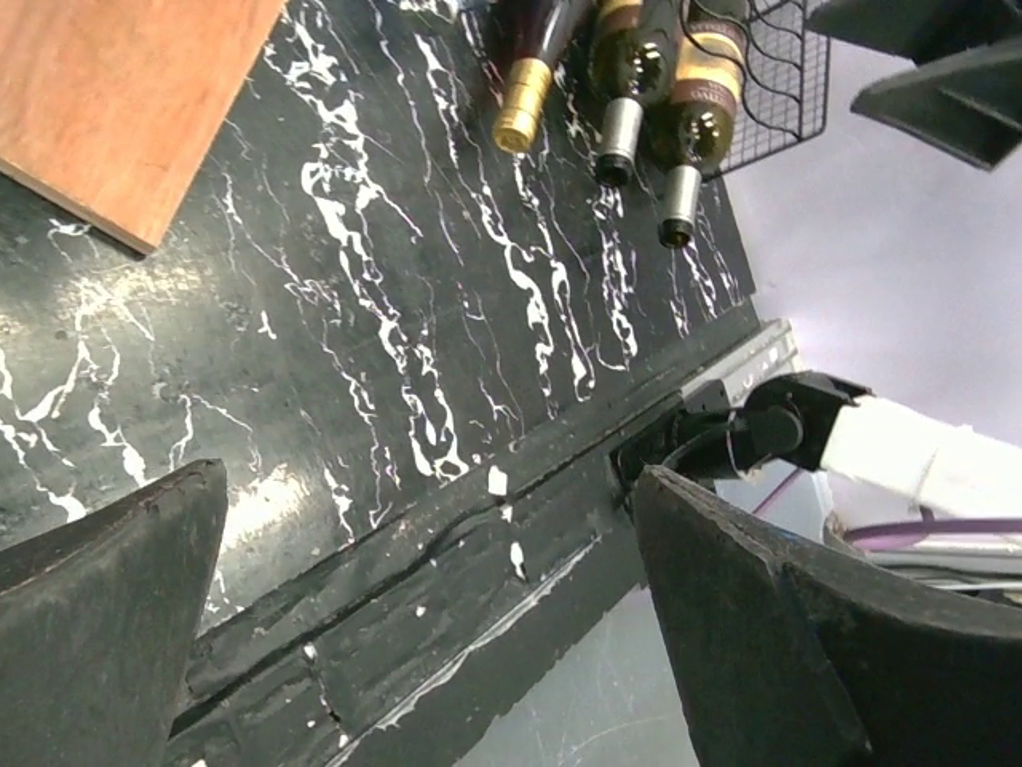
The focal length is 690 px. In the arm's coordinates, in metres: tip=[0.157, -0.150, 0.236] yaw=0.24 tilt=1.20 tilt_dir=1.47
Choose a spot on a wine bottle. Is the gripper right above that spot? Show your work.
Wine bottle: at (551, 32)
Going straight down, the gripper lands at: (107, 497)
Error right in the image ≈ 0.251 m
Error up in the image ≈ 0.336 m
Image right, in the arm's axes = (cos(yaw), sin(yaw)) = (cos(0.24), sin(0.24)) = (0.971, 0.238)
Image up, in the arm's axes = (-sin(yaw), cos(yaw)) = (-0.238, 0.971)
Move = error right · image right + error up · image up = 0.251 · (0.971, 0.238) + 0.336 · (-0.238, 0.971) = (0.164, 0.386) m
Goal = tip + move = (0.157, -0.150) + (0.164, 0.386) = (0.321, 0.236) m
Length of the move = √(0.164² + 0.386²) = 0.419 m
Lined up (within 0.02 m)? 0.419 ≥ 0.02, so no
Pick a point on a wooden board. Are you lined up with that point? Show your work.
Wooden board: at (75, 88)
Going straight down, the gripper lands at: (107, 497)
Error right in the image ≈ -0.036 m
Error up in the image ≈ 0.186 m
Image right, in the arm's axes = (cos(yaw), sin(yaw)) = (cos(0.24), sin(0.24)) = (0.971, 0.238)
Image up, in the arm's axes = (-sin(yaw), cos(yaw)) = (-0.238, 0.971)
Move = error right · image right + error up · image up = -0.036 · (0.971, 0.238) + 0.186 · (-0.238, 0.971) = (-0.079, 0.172) m
Goal = tip + move = (0.157, -0.150) + (-0.079, 0.172) = (0.078, 0.022) m
Length of the move = √((-0.079)² + 0.172²) = 0.189 m
Lined up (within 0.02 m)? 0.189 ≥ 0.02, so no
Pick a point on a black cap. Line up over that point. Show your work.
Black cap: at (612, 163)
Going straight down, the gripper lands at: (107, 497)
Error right in the image ≈ 0.315 m
Error up in the image ≈ 0.256 m
Image right, in the arm's axes = (cos(yaw), sin(yaw)) = (cos(0.24), sin(0.24)) = (0.971, 0.238)
Image up, in the arm's axes = (-sin(yaw), cos(yaw)) = (-0.238, 0.971)
Move = error right · image right + error up · image up = 0.315 · (0.971, 0.238) + 0.256 · (-0.238, 0.971) = (0.245, 0.324) m
Goal = tip + move = (0.157, -0.150) + (0.245, 0.324) = (0.402, 0.174) m
Length of the move = √(0.245² + 0.324²) = 0.406 m
Lined up already (within 0.02 m)? 0.406 ≥ 0.02, so no
